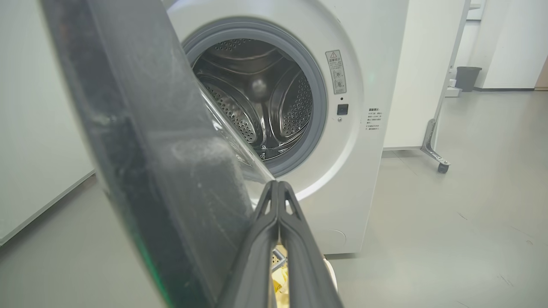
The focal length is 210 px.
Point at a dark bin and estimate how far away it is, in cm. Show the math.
Location: (467, 77)
Endpoints: (466, 91), (469, 67)
Size in the image = sqrt((469 - 466)**2 + (91 - 67)**2) = 24 px
True size ~ 30.6 cm
Depth = focal length * true size / size in the image = 210 * 30.6 / 24 = 267.8 cm
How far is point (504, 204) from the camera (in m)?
0.83
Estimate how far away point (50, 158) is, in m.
0.92
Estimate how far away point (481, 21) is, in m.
2.40
